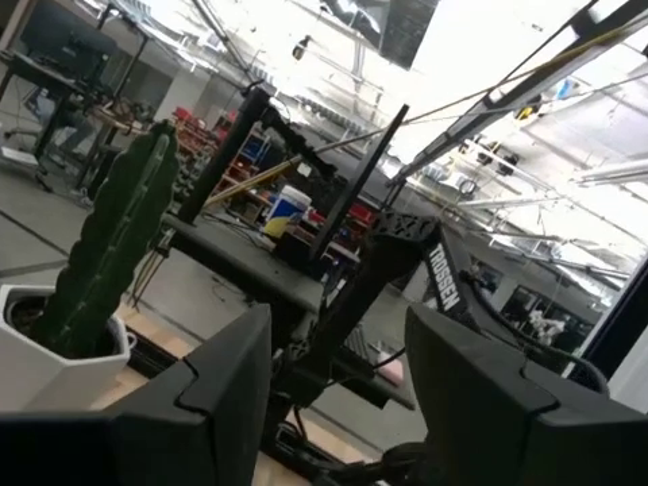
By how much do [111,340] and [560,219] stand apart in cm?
454.0

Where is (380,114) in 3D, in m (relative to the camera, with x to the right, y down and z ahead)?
(0.558, -1.298, 4.452)

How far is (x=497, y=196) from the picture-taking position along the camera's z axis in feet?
14.76

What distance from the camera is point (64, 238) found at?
3067mm

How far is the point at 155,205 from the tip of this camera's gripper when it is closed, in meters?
0.35

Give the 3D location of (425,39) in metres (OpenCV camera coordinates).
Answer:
(0.756, -1.516, 3.304)

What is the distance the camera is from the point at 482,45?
9.871 feet

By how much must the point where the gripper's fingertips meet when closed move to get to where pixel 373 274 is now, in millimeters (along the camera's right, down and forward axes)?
(63, 24, 504)

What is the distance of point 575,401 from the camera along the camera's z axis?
0.06 metres

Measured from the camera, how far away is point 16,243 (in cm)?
264.3

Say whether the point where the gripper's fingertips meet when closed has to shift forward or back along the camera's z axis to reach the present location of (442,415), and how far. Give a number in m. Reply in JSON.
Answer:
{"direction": "back", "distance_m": 0.024}

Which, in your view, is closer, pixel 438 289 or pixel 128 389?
pixel 438 289

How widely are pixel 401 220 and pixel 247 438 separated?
0.52m

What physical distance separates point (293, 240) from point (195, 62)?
153.68 inches

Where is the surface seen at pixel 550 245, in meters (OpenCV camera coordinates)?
(2.178, 0.022, 4.320)

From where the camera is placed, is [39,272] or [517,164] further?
[517,164]

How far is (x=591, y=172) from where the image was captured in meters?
3.70

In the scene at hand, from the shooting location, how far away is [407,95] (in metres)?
4.22

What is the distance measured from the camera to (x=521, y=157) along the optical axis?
13.971ft

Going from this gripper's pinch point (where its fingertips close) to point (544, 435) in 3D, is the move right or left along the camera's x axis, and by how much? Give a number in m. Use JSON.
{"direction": "right", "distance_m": 0.024}

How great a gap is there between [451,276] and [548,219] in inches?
170.96

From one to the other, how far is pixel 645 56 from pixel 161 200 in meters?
3.01

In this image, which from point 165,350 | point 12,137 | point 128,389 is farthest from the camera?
point 12,137

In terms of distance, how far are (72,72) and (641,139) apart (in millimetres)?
4471

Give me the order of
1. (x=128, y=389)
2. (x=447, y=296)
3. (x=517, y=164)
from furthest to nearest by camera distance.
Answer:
(x=517, y=164) → (x=128, y=389) → (x=447, y=296)

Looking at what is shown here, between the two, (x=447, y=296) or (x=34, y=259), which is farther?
(x=34, y=259)

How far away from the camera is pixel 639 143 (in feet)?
10.64
